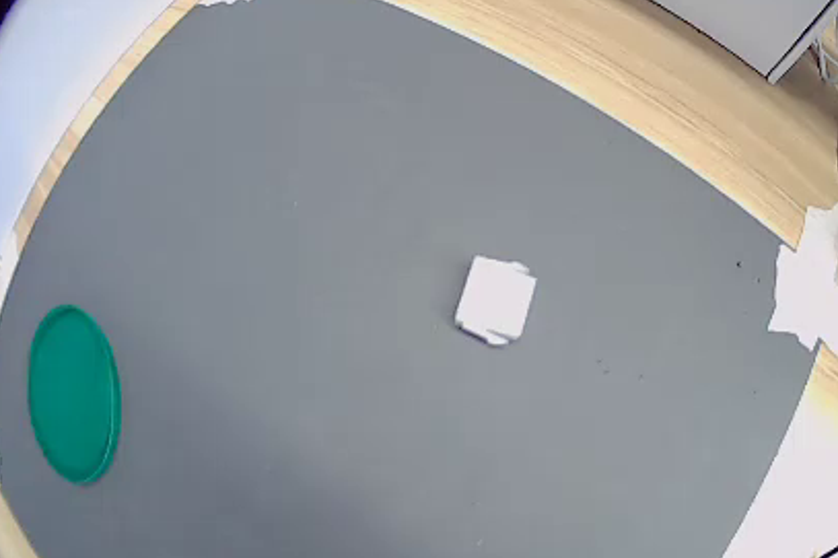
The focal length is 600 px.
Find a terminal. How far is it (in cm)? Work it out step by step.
Position in the image: (497, 303)
Endpoints: (483, 341), (506, 262)
Span in the image = √((506 − 483)² + (341 − 262)²) = 82 px
True span ≈ 3.0 cm
Distance from the camera = focal length × true span / span in the image = 600 × 3.0 / 82 = 22.0 cm
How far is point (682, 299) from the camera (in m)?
0.234
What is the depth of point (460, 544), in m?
0.200
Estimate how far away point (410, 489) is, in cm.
20.3
